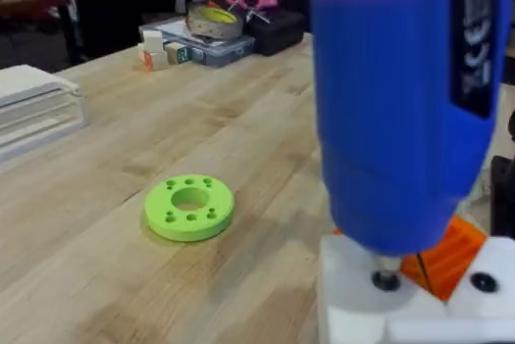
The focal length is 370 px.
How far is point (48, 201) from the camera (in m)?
0.379
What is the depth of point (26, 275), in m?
0.311
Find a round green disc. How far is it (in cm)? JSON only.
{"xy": [190, 200], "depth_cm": 39.9}
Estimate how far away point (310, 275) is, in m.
0.350
